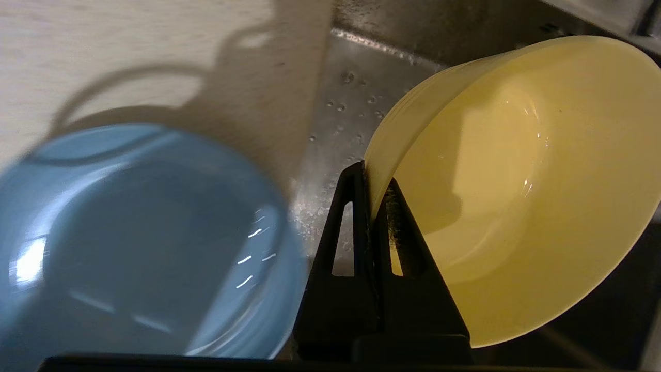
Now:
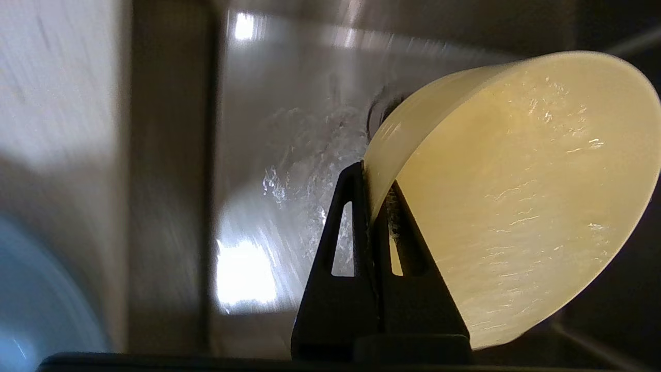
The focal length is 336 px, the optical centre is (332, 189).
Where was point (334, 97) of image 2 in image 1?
[386, 103]
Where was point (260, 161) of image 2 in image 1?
[319, 144]
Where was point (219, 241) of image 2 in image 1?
hidden
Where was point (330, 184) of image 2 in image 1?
hidden
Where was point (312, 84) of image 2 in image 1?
[371, 90]
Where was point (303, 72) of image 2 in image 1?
[367, 78]
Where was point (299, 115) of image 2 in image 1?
[356, 112]
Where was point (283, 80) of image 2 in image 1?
[349, 82]
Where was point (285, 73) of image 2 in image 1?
[353, 76]
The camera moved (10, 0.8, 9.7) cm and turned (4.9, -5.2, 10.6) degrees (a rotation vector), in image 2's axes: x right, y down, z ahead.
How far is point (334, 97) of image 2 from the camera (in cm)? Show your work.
Same point in image 1: (386, 103)
Lens distortion: small
Without the rotation = (386, 103) rotated by (-4.9, 5.2, -10.6) degrees = (402, 121)
Parallax in x = 402 - 334 = 68 px
Pixels from centre = 402 - 332 = 70 px
Depth = (focal length * move right - pixels from centre * move ahead) / parallax = (336 * 10 - 70 * 9.7) / 68 = (3360 - 679) / 68 = 2681 / 68 = 39.4 cm
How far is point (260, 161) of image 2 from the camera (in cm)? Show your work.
Same point in image 1: (319, 144)
Lens distortion: small
Without the rotation = (319, 144) rotated by (-4.9, 5.2, -10.6) degrees = (344, 173)
Parallax in x = 344 - 260 = 84 px
Pixels from centre = 344 - 332 = 12 px
Depth = (focal length * move right - pixels from centre * move ahead) / parallax = (336 * 10 - 12 * 9.7) / 84 = (3360 - 116.4) / 84 = 3243.6 / 84 = 38.6 cm
